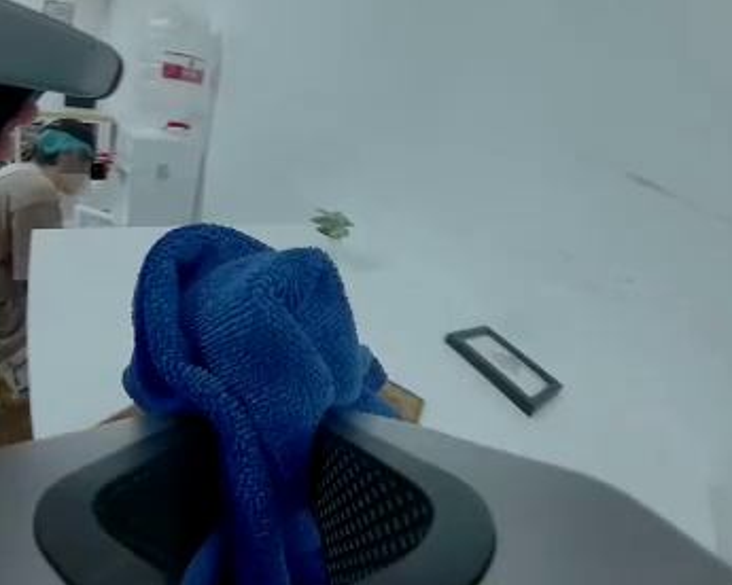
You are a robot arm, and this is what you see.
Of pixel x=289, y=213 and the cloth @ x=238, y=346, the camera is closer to the cloth @ x=238, y=346.
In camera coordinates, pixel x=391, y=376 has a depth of 36.9 cm.
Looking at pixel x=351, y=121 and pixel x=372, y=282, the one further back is pixel x=351, y=121.
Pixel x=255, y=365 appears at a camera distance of 8.7 cm.
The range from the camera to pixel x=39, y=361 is 16.8 cm.
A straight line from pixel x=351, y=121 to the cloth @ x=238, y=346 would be 70.6 cm long.
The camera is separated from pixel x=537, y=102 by 44.9 cm.
